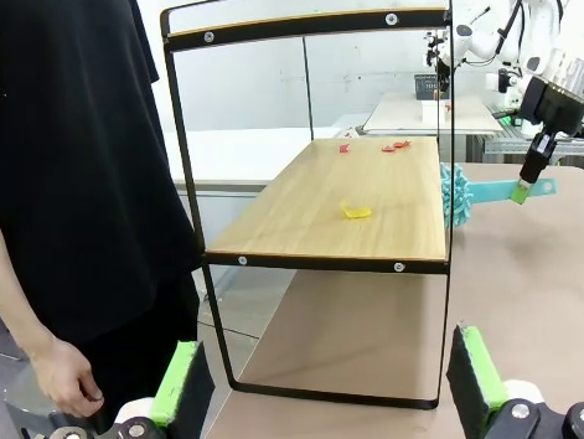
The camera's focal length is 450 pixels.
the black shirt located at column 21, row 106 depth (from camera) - 0.432 meters
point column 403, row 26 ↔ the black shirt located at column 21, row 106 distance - 0.413 meters
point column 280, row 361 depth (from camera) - 0.468 meters
